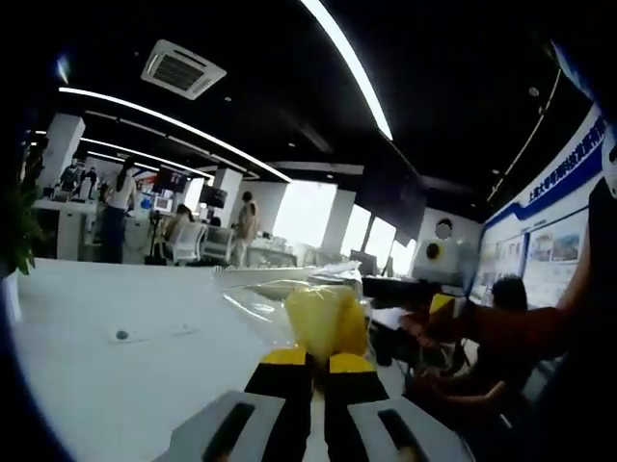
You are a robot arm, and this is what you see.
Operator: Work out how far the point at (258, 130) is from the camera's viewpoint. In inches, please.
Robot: About 124.5 in
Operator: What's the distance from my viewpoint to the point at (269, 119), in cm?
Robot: About 276.5 cm
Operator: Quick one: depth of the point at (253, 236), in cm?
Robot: About 327.7 cm
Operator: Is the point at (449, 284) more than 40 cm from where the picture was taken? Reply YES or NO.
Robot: NO
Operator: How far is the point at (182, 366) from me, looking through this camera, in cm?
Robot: About 31.5 cm
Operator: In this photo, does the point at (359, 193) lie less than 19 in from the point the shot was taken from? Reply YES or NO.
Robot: NO
